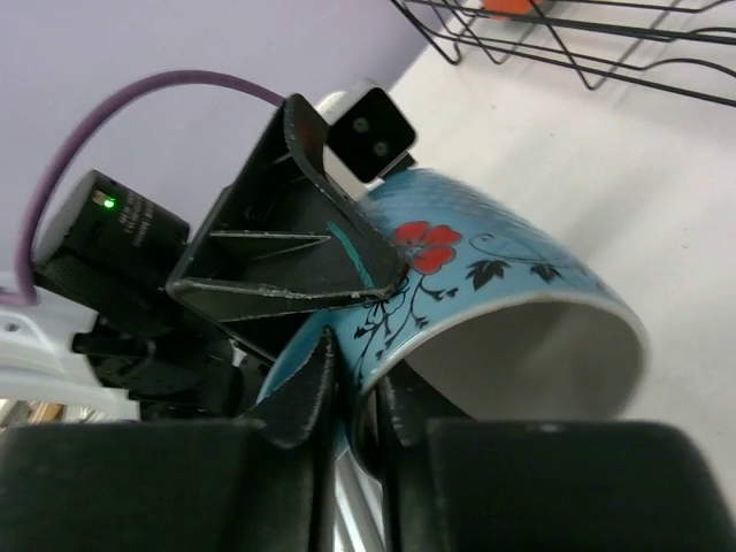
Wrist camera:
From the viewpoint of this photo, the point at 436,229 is 0.120 m away.
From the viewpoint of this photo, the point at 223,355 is 0.383 m away.
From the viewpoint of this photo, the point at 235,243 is 0.153 m away.
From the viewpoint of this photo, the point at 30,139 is 0.516 m away.
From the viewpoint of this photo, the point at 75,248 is 0.204 m away.
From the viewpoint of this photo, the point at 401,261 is 0.110 m away.
